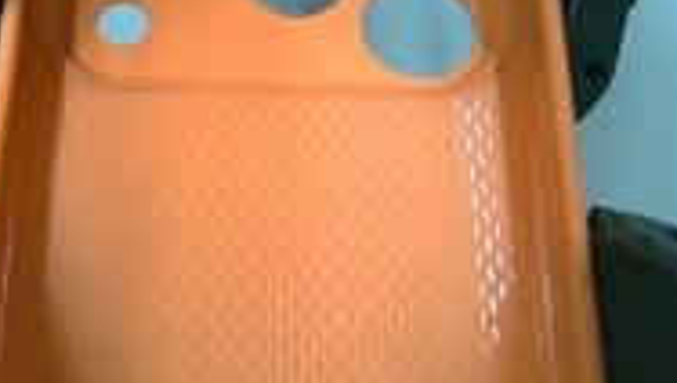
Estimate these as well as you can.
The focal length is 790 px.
### Give me the depth of pixel column 439, row 19. Measure in centimetres. Reply in plain English.
In camera coordinates, pixel column 439, row 19 has a depth of 21.7 centimetres.

### What is the distance between the camera and pixel column 30, row 74? Measure in centimetres. Reply in plain English.
The estimated depth of pixel column 30, row 74 from the camera is 9.4 centimetres.

### How far into the scene is pixel column 327, row 258, counting from the camera? Measure in centimetres. Reply in plain English.
From the viewpoint of this photo, pixel column 327, row 258 is 9.6 centimetres away.

### How far is pixel column 280, row 381 away from pixel column 349, row 261? Measure in centimetres. Reply in plain English.
The distance from pixel column 280, row 381 to pixel column 349, row 261 is 1.6 centimetres.

### What is the Euclidean distance between pixel column 88, row 45 and pixel column 439, row 19? Measure in centimetres. Reply in plain English.
Taking depth into account, pixel column 88, row 45 and pixel column 439, row 19 are 13.4 centimetres apart.

### Give me the range from the camera to pixel column 280, row 381. Measure in centimetres. Reply in plain English.
Along the camera's viewing axis, pixel column 280, row 381 is 9.1 centimetres out.

### How far does the camera sit from pixel column 476, row 240? Measure in centimetres. Reply in plain English.
Seen from the camera, pixel column 476, row 240 lies at a depth of 10.0 centimetres.

### Let me know the depth of pixel column 88, row 45. Measure in centimetres. Reply in plain English.
The distance between the lens and pixel column 88, row 45 is 10.0 centimetres.

